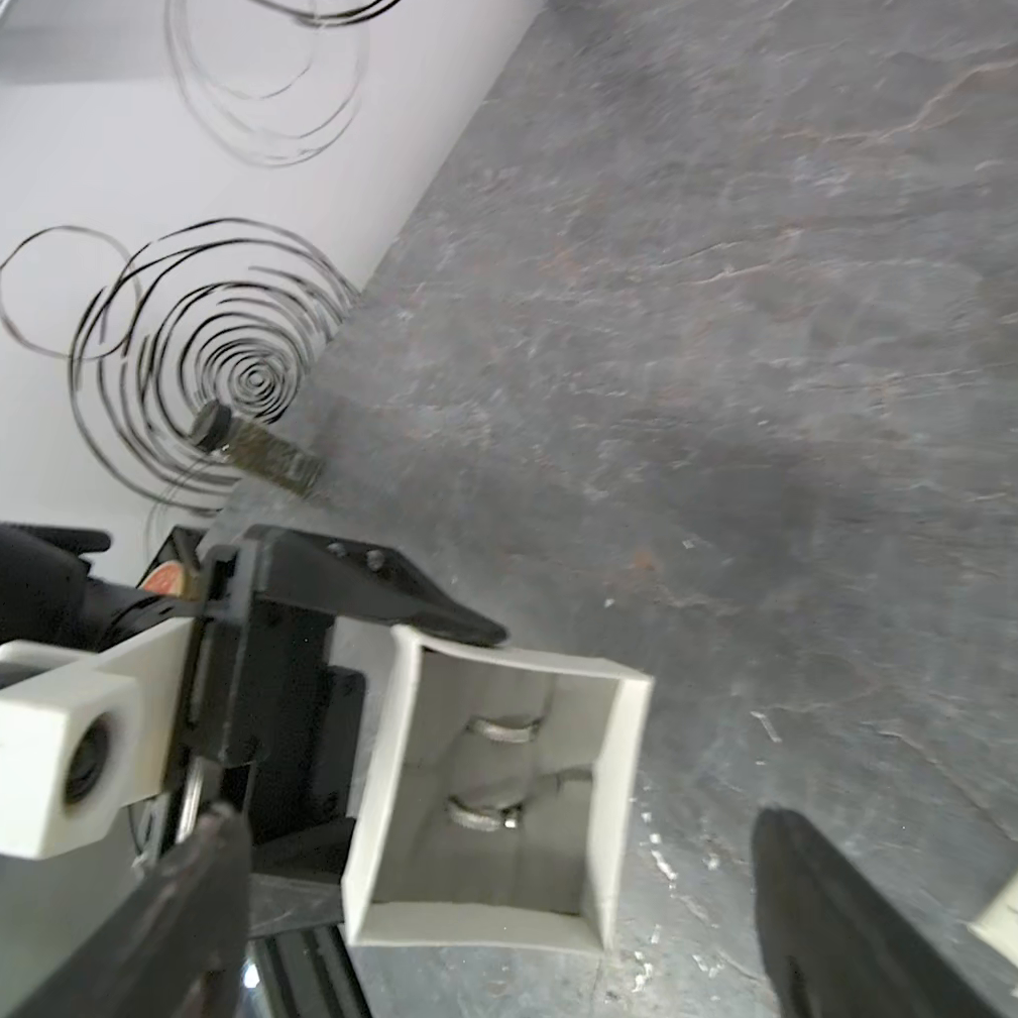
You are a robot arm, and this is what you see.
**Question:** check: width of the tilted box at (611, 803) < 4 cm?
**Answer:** no

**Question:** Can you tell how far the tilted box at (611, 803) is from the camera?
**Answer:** 19.0 cm

